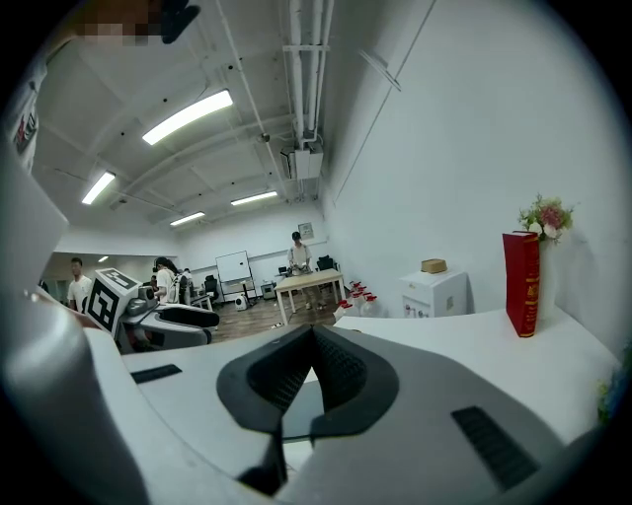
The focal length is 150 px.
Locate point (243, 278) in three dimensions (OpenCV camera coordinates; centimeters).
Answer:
(-245.2, 102.2, 488.9)

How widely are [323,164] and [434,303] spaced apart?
3.639 metres

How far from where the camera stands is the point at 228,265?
4868 millimetres

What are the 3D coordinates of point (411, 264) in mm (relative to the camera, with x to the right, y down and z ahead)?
(842, 132, 1145)

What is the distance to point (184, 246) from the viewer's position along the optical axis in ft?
15.800

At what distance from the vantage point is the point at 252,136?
2.247 m

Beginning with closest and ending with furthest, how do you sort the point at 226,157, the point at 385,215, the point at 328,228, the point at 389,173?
the point at 389,173
the point at 385,215
the point at 226,157
the point at 328,228

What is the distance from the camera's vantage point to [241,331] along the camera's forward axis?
97.95 inches

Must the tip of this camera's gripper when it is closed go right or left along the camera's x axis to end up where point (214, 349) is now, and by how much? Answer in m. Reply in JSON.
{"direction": "left", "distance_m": 0.043}

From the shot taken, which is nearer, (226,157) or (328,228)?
(226,157)

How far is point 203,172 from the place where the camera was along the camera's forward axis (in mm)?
2826

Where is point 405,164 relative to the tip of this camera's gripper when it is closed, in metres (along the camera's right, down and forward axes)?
(0.692, -0.691, 0.812)

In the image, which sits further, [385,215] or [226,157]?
[226,157]

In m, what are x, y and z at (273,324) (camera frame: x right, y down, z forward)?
(-0.793, 1.467, 2.696)

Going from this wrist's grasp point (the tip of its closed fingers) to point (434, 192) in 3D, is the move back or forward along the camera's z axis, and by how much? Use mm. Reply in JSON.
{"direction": "forward", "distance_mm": 631}

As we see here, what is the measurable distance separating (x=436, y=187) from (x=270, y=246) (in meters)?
4.891

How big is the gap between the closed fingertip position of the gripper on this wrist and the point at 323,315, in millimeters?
2825

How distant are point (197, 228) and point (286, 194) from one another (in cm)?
377.9

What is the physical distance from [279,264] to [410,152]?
4.757m

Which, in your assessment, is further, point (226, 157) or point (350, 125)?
point (226, 157)

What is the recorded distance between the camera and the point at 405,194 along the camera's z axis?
1.031 metres

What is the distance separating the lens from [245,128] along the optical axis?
82.14 inches

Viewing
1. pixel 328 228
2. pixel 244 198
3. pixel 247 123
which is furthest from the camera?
pixel 328 228

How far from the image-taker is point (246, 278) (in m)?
4.895

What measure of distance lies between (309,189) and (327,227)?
53.78 inches

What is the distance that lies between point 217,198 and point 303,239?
3132 millimetres

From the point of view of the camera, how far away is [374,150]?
49.26 inches
